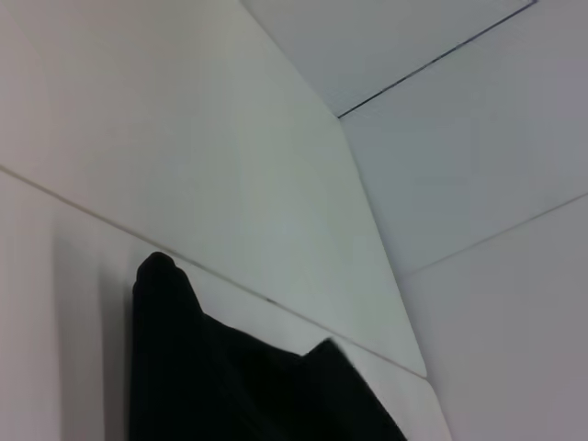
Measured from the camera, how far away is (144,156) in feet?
1.524

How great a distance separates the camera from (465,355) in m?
0.886

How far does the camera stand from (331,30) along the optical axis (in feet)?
3.311

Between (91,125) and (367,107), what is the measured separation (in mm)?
829

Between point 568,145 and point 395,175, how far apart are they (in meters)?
0.298

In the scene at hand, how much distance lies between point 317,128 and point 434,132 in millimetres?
228

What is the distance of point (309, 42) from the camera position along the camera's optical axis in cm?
102.0

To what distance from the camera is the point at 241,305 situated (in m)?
0.488

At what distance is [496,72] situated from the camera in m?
1.021

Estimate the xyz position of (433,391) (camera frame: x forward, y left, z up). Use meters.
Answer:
(0.888, -0.229, -0.265)

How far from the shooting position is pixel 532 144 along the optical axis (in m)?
0.936

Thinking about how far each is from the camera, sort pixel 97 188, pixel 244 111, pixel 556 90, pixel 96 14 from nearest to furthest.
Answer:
pixel 97 188
pixel 96 14
pixel 244 111
pixel 556 90

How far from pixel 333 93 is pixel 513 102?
34.1cm

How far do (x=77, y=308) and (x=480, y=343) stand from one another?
2.326 ft

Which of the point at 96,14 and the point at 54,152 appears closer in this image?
the point at 54,152

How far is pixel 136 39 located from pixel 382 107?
690 mm

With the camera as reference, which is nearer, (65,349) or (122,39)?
(65,349)

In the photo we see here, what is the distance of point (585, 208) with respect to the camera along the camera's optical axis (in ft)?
2.801

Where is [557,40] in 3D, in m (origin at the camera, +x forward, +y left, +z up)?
(0.975, -0.464, 0.316)

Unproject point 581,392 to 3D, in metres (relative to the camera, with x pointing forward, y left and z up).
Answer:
(0.778, -0.404, -0.233)

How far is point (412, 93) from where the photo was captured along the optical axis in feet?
3.659

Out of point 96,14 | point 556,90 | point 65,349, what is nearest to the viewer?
point 65,349

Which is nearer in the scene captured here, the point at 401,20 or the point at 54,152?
the point at 54,152
